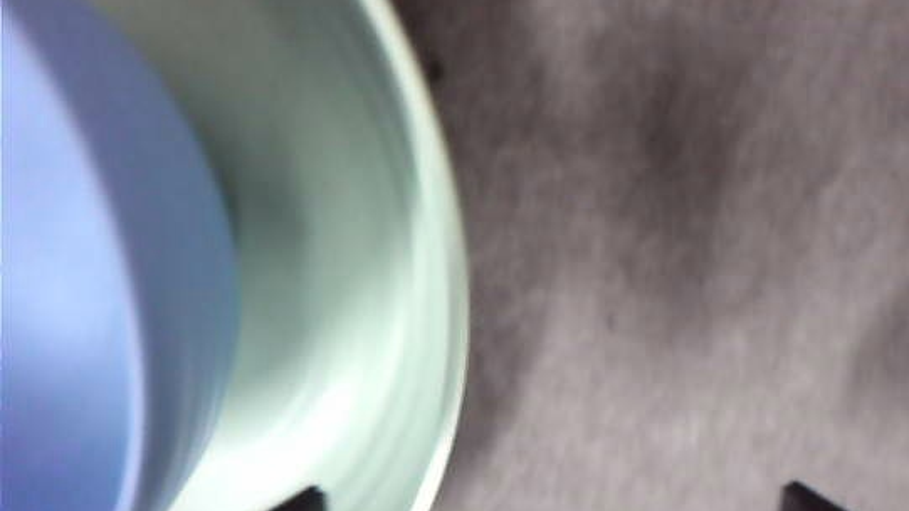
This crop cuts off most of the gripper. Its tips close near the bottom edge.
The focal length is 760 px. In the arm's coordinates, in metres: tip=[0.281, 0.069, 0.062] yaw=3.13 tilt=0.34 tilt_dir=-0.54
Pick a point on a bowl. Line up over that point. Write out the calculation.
Bowl: pixel (69, 347)
Where the gripper would land: (609, 432)
Error right in the image ~ -0.122 m
Error up in the image ~ 0.013 m
Image right, in the arm's axes = (cos(yaw), sin(yaw)) = (cos(3.13), sin(3.13)) = (-1.000, 0.012)
Image up, in the arm's axes = (-sin(yaw), cos(yaw)) = (-0.012, -1.000)
Move = error right * image right + error up * image up = -0.122 * (-1.000, 0.012) + 0.013 * (-0.012, -1.000) = (0.122, -0.014) m
Target = tip + move = (0.281, 0.069) + (0.122, -0.014) = (0.403, 0.055) m
Length of the move = sqrt(0.122**2 + (-0.014)**2) = 0.123 m
Lined up to begin with (within 0.02 m)? 0.123 >= 0.02, so no
